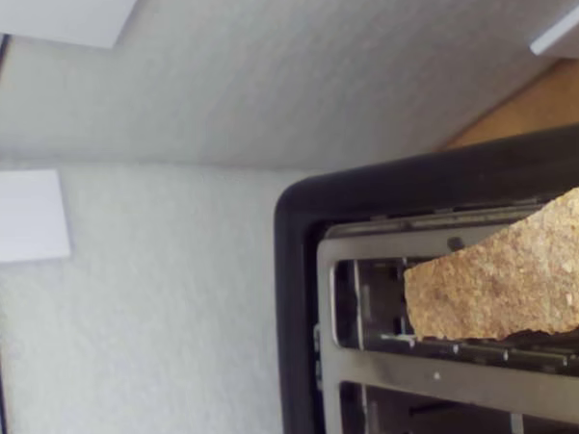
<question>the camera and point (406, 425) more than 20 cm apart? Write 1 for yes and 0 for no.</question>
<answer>1</answer>
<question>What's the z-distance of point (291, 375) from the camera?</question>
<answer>Approx. 48.5 cm</answer>
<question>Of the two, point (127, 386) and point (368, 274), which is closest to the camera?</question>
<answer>Point (368, 274)</answer>
